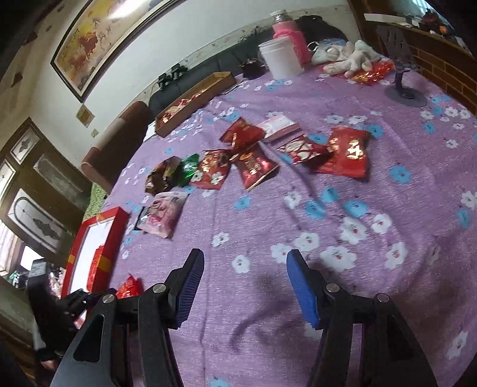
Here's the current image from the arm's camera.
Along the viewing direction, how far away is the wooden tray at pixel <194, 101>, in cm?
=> Approx. 48.0 cm
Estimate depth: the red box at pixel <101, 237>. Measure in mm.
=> Approx. 343 mm
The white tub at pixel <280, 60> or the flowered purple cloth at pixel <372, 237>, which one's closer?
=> The flowered purple cloth
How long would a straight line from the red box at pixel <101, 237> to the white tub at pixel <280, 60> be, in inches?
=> Approx. 23.7 in
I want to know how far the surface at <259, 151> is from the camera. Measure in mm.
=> Approx. 224 mm
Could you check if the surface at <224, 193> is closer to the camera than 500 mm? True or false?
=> True
